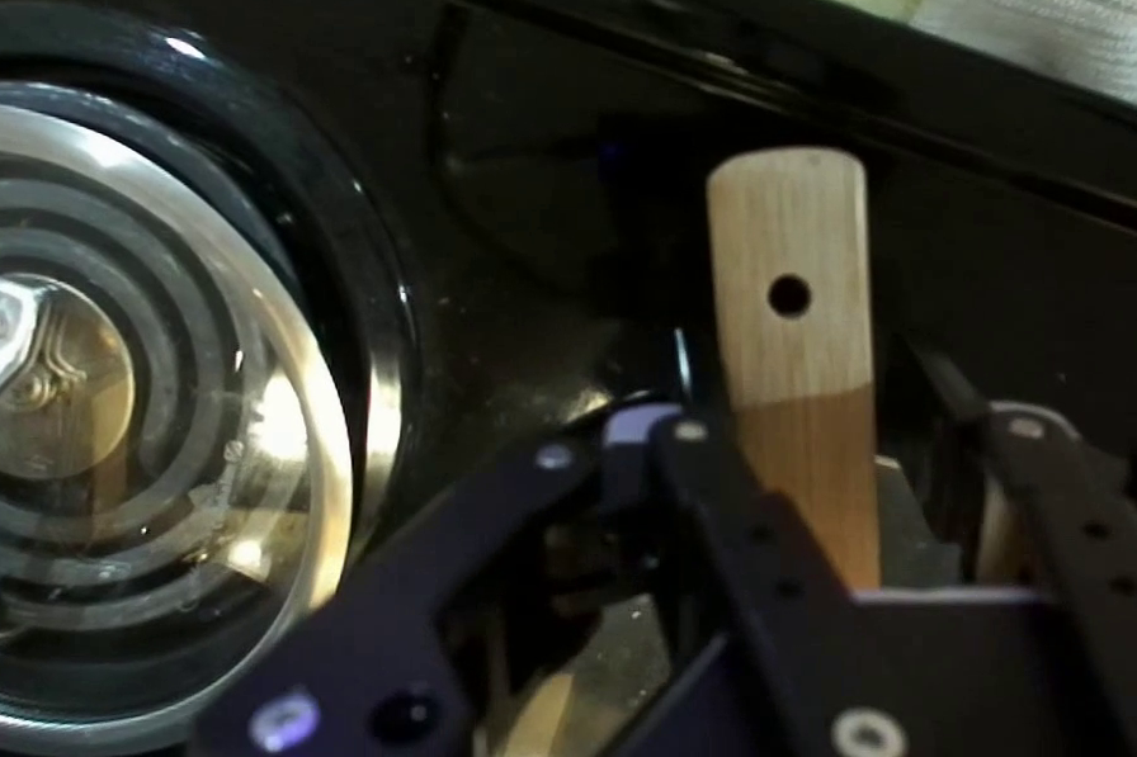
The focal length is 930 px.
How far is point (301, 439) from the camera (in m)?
0.23
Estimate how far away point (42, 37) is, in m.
0.23
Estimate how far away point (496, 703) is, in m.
0.09
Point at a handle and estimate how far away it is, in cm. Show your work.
Position in the image: (782, 194)
Endpoints: (724, 372), (872, 366)
Size in pixels = sqrt((872 - 724)^2 + (372 - 366)^2) = 148 px
Physical size ≈ 2.4 cm
Depth = focal length * physical size / size in pixels = 930 * 2.4 / 148 = 15.1 cm
